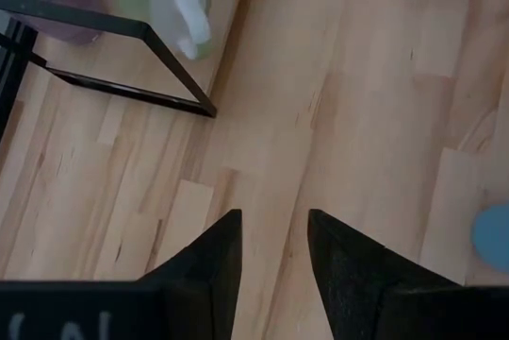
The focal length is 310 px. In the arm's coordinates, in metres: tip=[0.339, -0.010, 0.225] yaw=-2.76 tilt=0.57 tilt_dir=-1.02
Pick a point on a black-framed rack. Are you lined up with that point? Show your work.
Black-framed rack: pixel (106, 23)
Going straight down, the gripper lands at: (285, 235)
Offset right in the image: about -0.106 m
Offset up in the image: about 0.126 m
Image right, in the arm's axes = (cos(yaw), sin(yaw)) = (cos(-2.76), sin(-2.76)) = (-0.928, -0.372)
Image up, in the arm's axes = (-sin(yaw), cos(yaw)) = (0.372, -0.928)
Move = offset right * image right + offset up * image up = -0.106 * (-0.928, -0.372) + 0.126 * (0.372, -0.928) = (0.145, -0.077) m
Target = tip + move = (0.339, -0.010) + (0.145, -0.077) = (0.484, -0.087) m
Distance to move = sqrt(0.145^2 + (-0.077)^2) = 0.164 m
Lined up (within 0.02 m)? 0.164 >= 0.02, so no
